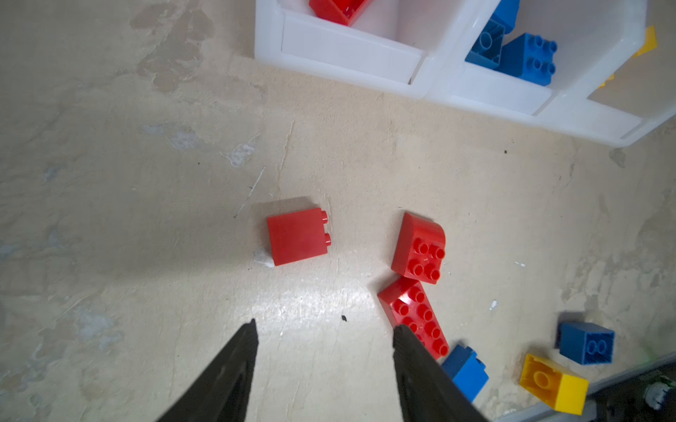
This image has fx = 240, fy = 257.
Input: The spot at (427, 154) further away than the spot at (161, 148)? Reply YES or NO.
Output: YES
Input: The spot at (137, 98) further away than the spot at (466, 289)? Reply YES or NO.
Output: NO
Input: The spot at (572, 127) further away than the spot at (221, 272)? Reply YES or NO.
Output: YES
